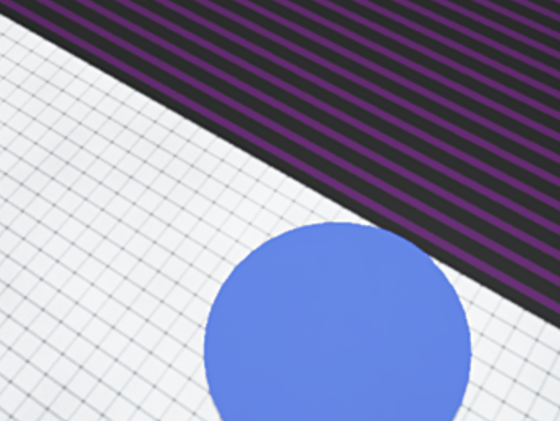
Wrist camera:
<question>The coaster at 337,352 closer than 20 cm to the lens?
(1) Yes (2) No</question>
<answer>2</answer>
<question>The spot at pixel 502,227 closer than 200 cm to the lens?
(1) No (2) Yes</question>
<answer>2</answer>
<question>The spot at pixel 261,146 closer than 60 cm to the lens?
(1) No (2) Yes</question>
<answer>1</answer>
